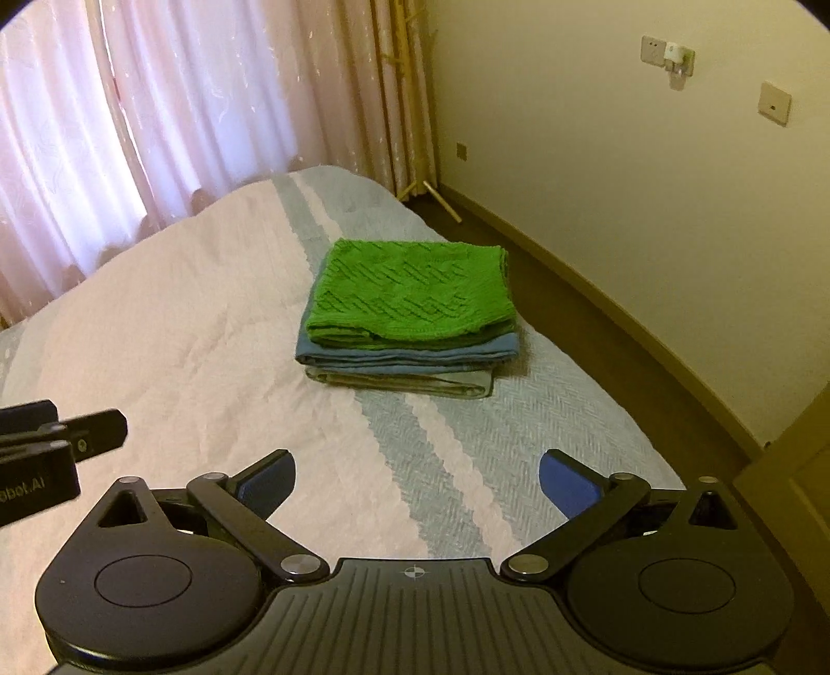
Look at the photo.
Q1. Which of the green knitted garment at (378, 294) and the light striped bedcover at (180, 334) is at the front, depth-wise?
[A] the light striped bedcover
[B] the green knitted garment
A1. B

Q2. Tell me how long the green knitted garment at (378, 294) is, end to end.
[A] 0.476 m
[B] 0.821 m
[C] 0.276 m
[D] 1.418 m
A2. C

